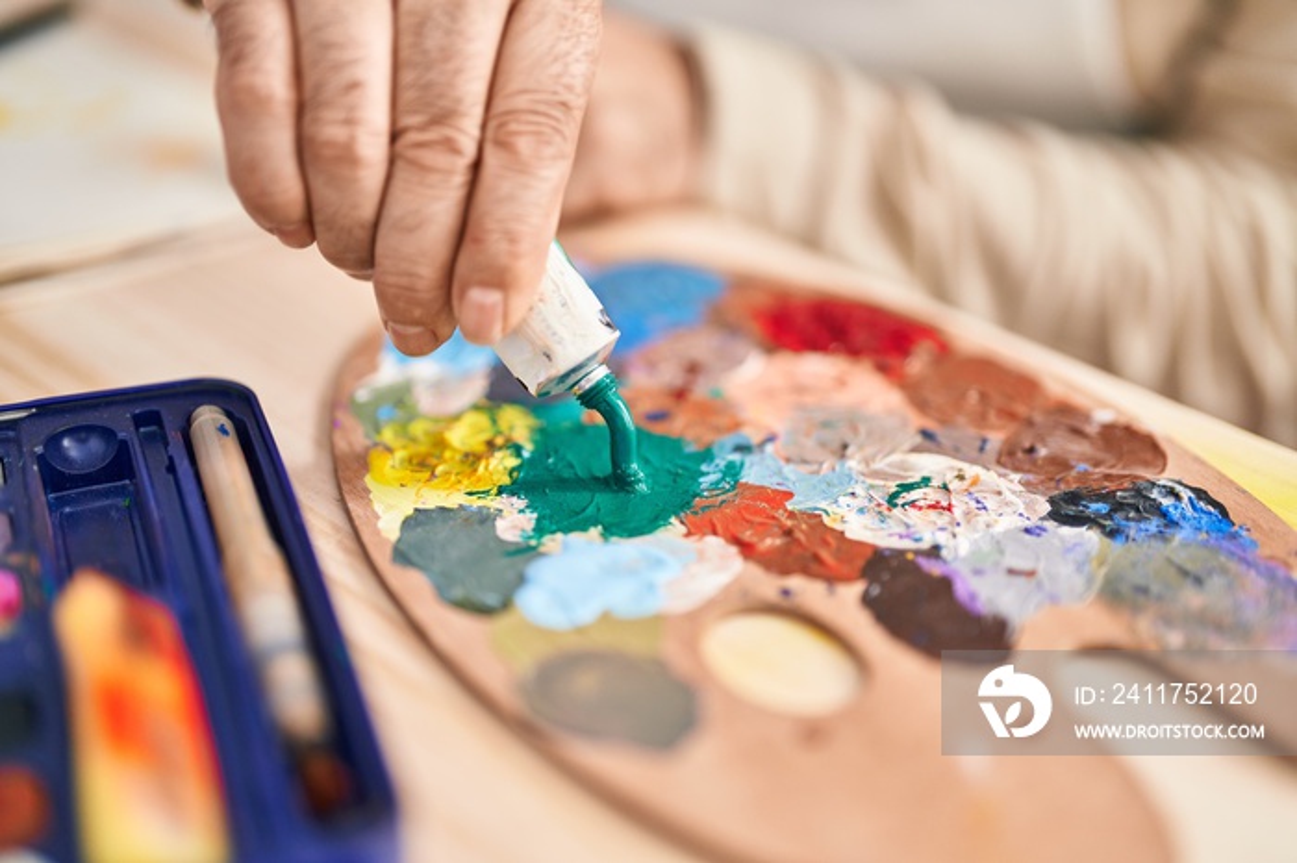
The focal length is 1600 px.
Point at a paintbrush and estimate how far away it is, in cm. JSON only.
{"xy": [267, 606], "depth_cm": 28.5}
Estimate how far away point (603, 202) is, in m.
0.471
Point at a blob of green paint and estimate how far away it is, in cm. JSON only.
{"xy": [595, 495], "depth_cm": 33.5}
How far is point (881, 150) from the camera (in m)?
0.495
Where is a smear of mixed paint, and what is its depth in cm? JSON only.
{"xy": [931, 504], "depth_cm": 33.6}
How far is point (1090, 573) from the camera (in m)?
0.320
